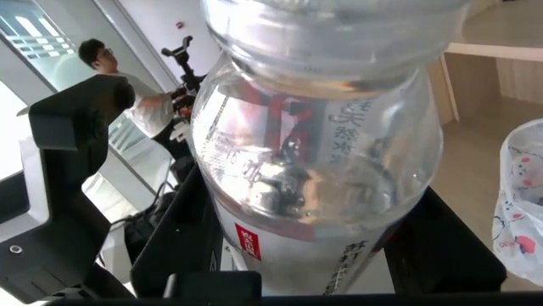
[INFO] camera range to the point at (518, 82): 72.5 centimetres
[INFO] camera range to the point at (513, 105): 75.3 centimetres
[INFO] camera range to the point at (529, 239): 38.3 centimetres
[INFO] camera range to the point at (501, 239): 41.6 centimetres
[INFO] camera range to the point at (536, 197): 52.5 centimetres
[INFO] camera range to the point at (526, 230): 38.6 centimetres
